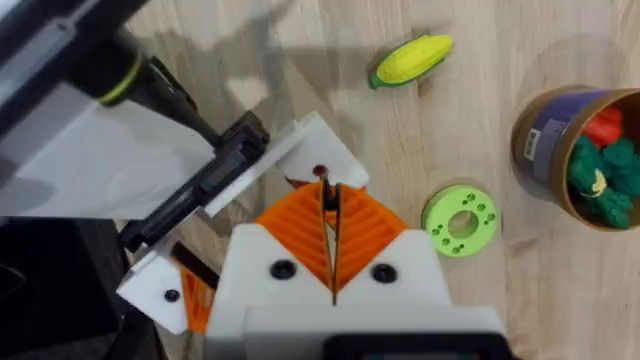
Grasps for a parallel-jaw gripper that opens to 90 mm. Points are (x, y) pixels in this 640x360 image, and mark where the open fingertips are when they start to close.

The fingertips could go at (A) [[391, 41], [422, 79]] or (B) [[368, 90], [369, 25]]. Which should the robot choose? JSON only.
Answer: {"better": "A", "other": "slips"}

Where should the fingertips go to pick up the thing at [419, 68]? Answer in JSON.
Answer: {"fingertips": [[395, 35], [417, 86]]}

